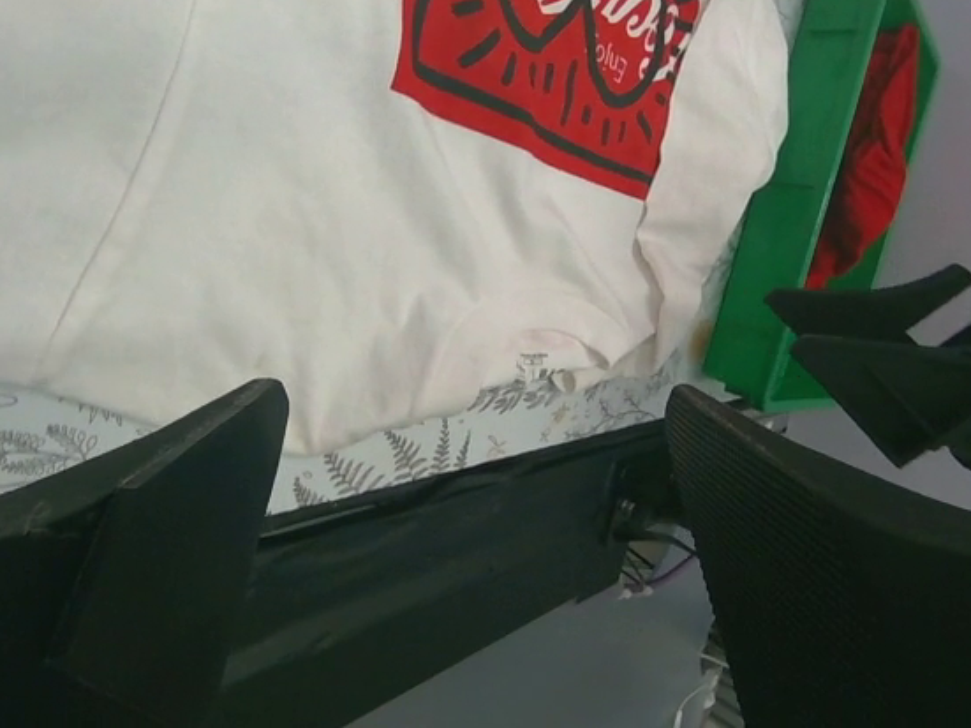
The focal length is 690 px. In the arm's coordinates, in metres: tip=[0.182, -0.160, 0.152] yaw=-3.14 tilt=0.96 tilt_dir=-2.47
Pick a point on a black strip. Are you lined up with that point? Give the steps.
Black strip: at (487, 44)
Going straight down, the gripper lands at: (174, 271)
Offset right in the image ≈ 0.154 m
Offset up in the image ≈ 0.075 m
Image right, in the arm's axes = (cos(yaw), sin(yaw)) = (cos(-3.14), sin(-3.14)) = (-1.000, -0.002)
Image up, in the arm's axes = (-sin(yaw), cos(yaw)) = (0.002, -1.000)
Move = offset right × image right + offset up × image up = 0.154 × (-1.000, -0.002) + 0.075 × (0.002, -1.000) = (-0.154, -0.075) m
New position = tip + move = (0.182, -0.160) + (-0.154, -0.075) = (0.028, -0.235) m
Length of the move = √((-0.154)² + (-0.075)²) = 0.171 m
Lined up (within 0.02 m)? 0.171 ≥ 0.02, so no
